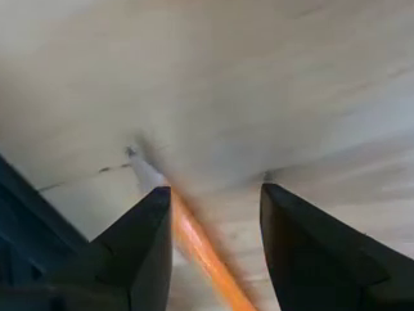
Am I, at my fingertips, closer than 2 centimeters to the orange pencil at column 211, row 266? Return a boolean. False
